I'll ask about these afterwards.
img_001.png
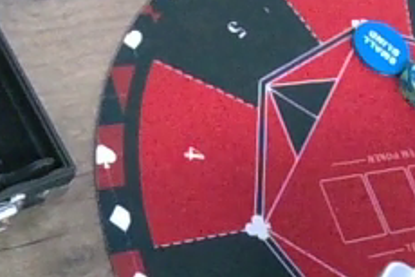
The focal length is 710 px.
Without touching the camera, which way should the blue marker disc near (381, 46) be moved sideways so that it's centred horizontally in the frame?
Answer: left
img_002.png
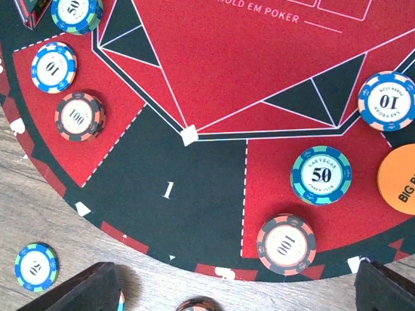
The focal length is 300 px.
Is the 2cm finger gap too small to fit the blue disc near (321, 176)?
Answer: yes
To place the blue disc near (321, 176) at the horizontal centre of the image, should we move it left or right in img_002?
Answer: left
